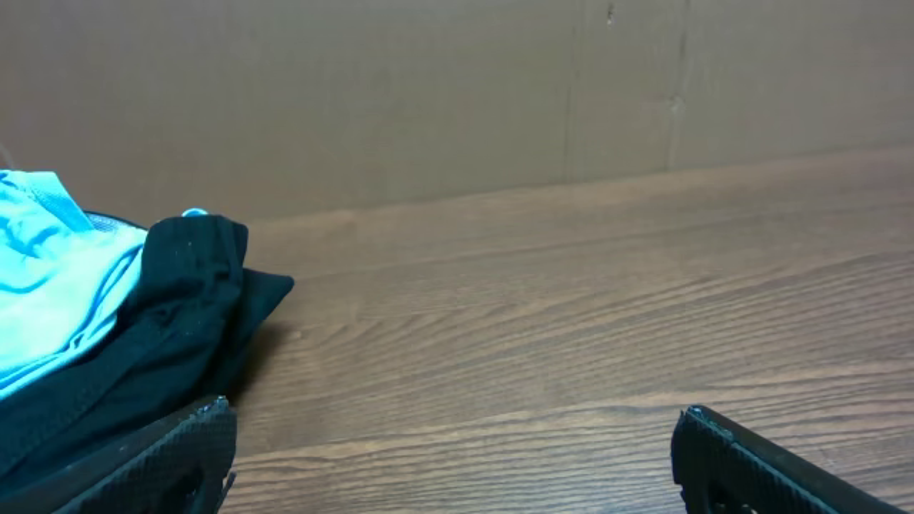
Query: Which direction, left or right, aligns the end effector with the cloth at 67,252?
A) left
B) right
Result: A
Query: Quick check: fingertips to the cloth at 67,252, along the approach axis, how far?
A) 7.8 inches
B) 4.1 inches
Result: A
